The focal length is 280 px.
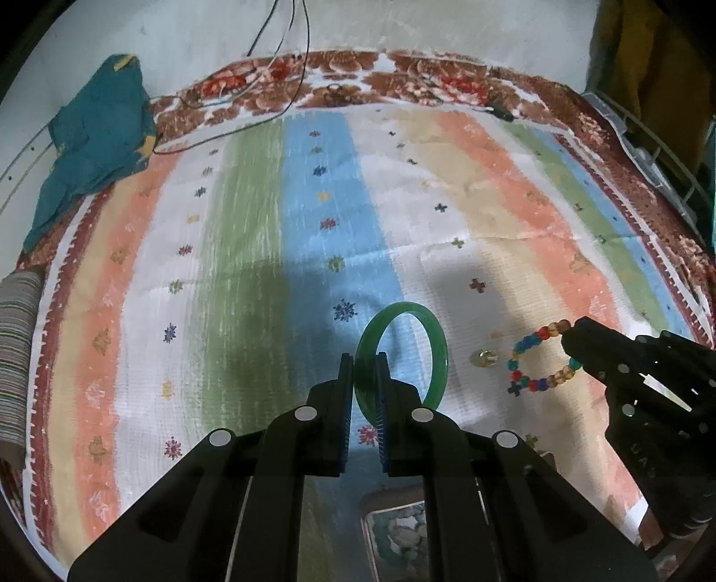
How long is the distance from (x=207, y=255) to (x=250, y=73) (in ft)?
2.190

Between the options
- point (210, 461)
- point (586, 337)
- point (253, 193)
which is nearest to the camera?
point (210, 461)

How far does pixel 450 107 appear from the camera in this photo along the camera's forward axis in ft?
1.737

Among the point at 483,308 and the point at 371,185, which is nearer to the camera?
the point at 483,308

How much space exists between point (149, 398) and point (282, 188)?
313mm

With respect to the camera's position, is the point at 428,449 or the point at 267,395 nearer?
the point at 428,449

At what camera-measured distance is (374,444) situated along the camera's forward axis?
205 millimetres

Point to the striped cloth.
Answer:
(250, 233)

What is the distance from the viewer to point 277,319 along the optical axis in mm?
258

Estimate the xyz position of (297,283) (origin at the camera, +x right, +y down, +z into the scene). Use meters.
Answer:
(-0.068, -0.012, 0.280)

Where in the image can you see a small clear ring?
(483, 358)

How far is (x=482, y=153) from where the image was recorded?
1.398 ft

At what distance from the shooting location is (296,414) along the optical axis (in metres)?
0.076

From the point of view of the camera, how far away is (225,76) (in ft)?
1.773

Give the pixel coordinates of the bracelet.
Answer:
[535, 335]

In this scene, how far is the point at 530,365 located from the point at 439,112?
0.560 meters

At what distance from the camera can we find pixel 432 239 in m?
0.309

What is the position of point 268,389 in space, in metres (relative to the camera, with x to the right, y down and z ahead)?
(-0.083, 0.083, 0.222)

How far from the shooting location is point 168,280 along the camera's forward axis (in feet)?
0.882

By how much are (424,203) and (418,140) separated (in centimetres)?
18.4

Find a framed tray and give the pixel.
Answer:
[394, 532]

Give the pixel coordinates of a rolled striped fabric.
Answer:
(17, 358)

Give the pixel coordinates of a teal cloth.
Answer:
(98, 147)
